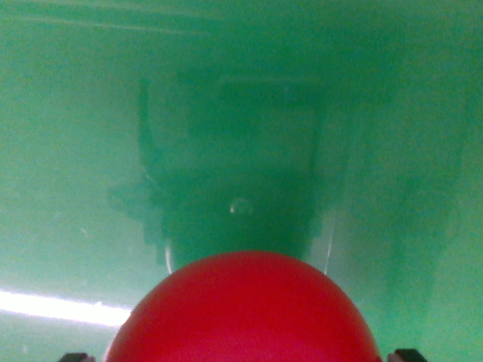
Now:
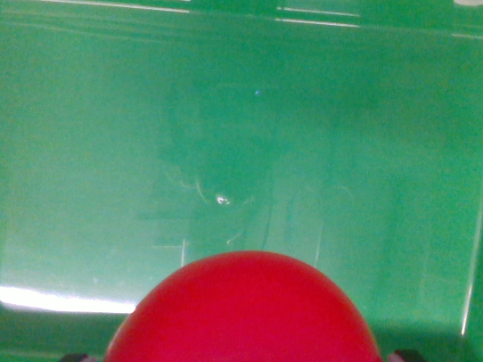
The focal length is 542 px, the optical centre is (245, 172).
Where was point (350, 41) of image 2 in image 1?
out of view
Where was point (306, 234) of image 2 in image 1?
[380, 270]
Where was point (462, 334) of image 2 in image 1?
out of view
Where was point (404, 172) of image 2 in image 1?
out of view
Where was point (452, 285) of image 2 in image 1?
out of view
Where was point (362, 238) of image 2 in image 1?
[474, 277]
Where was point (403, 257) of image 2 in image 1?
out of view
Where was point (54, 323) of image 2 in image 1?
out of view
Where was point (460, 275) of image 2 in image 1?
out of view
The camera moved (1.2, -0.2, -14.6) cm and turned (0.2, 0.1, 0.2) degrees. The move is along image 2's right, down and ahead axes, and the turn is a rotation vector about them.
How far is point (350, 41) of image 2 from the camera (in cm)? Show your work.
Same point in image 1: out of view, so can't triangulate
Depth ≈ 33.8 cm
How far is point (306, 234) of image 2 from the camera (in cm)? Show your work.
Same point in image 1: (380, 270)
Lens distortion: small
Without the rotation = (380, 270) rotated by (-0.2, -0.1, -0.2) degrees = (379, 271)
Shift in x = 379 − 306 = 73 px
Pixels from centre = 379 − 245 = 134 px
Depth = (focal length × move right − pixels from centre × move ahead) ÷ shift = (542 × 1.2 − 134 × (-14.6)) ÷ 73 = (650.4 − (-1956.4)) ÷ 73 = 2606.8 ÷ 73 = 35.7 cm
